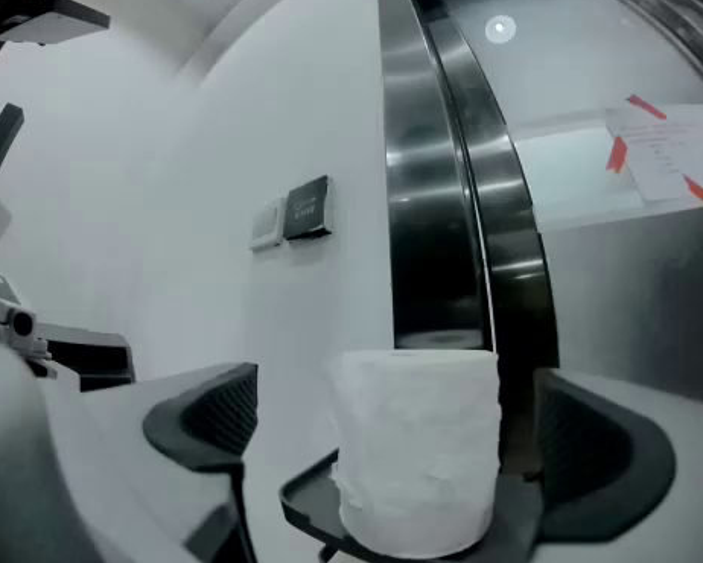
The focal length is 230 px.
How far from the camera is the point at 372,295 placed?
26.6cm

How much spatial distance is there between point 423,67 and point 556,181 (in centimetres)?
30.4

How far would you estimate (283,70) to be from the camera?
1.809ft

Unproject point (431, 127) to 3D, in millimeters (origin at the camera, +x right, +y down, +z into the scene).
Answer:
(79, -160, 196)

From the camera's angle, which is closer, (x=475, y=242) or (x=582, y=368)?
(x=475, y=242)

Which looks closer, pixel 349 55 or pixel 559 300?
pixel 559 300

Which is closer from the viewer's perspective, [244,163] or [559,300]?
[559,300]

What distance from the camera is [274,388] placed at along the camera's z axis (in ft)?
1.106

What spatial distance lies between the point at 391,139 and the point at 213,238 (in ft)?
1.568

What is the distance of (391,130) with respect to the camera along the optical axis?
0.738ft

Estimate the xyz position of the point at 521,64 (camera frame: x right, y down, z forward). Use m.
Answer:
(0.397, -0.528, 0.319)

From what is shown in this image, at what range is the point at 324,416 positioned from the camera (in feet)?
0.920

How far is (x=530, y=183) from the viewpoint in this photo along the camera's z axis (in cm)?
31.5

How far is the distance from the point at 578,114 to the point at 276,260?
0.657 meters

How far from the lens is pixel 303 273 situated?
1.108 feet

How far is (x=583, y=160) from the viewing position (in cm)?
25.5

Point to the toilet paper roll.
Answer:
[417,454]

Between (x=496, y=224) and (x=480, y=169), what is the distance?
118 millimetres
